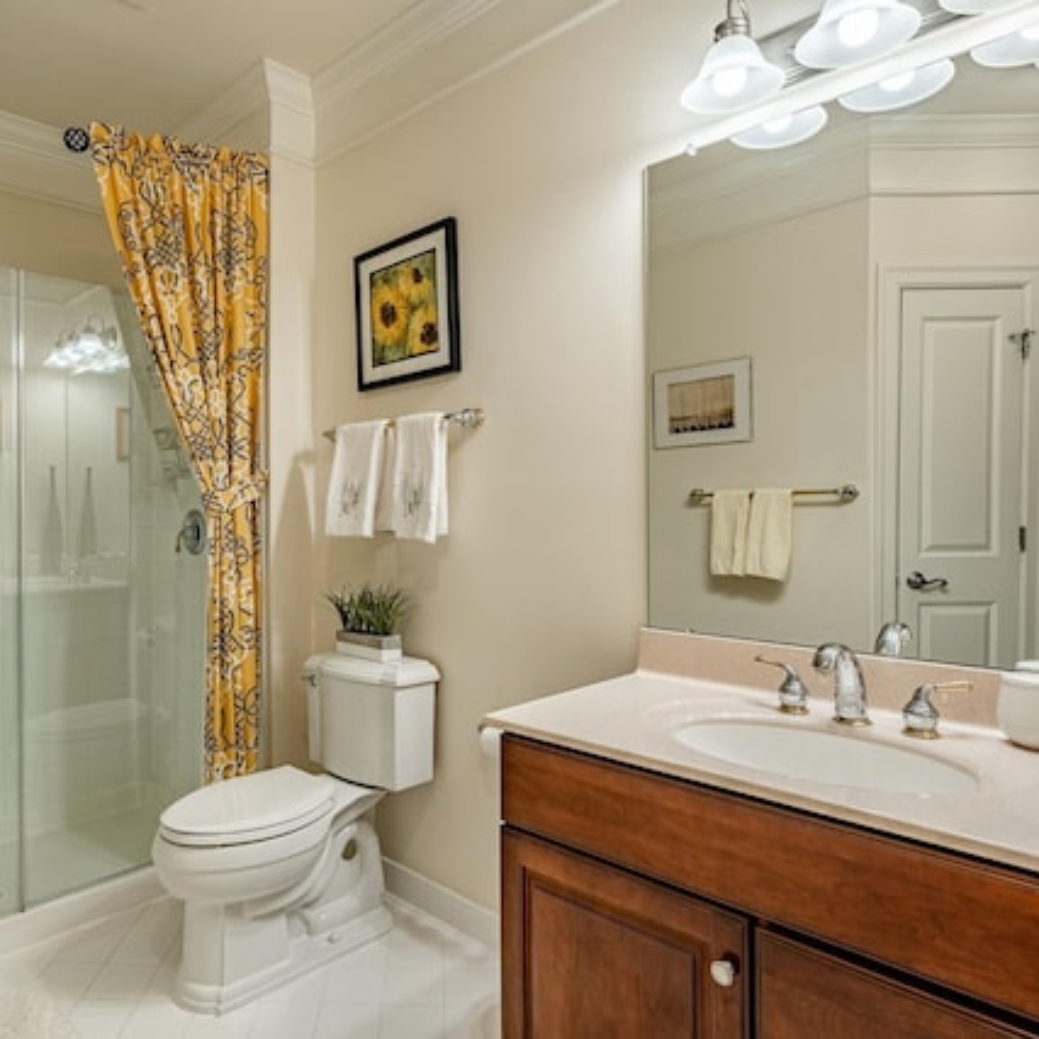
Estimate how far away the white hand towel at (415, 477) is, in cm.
205.7
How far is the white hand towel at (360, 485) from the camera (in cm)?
222.9
